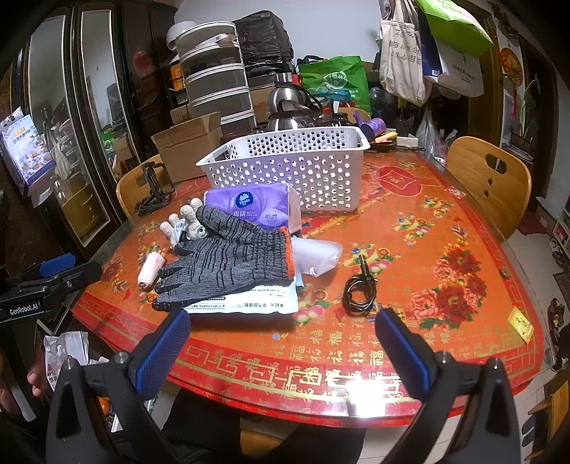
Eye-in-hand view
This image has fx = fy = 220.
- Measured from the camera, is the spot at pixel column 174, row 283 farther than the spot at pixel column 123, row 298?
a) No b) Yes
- a
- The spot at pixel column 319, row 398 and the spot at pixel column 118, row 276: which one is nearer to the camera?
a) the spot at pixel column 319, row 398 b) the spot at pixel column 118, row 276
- a
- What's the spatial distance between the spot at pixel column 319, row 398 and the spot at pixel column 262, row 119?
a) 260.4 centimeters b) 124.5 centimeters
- b
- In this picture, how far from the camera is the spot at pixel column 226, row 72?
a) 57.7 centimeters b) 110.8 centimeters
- a
